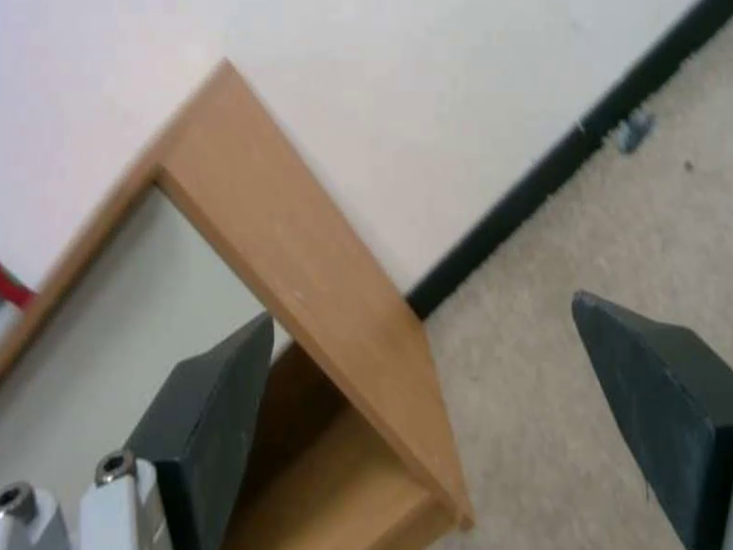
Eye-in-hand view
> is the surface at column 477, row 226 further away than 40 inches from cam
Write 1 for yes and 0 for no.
0
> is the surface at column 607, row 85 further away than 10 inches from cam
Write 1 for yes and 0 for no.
1
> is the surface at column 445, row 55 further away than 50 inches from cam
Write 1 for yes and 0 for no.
0
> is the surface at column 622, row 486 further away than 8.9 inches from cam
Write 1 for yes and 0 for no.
1
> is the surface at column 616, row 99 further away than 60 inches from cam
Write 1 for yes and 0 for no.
0
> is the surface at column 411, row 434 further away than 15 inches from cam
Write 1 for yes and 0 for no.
1
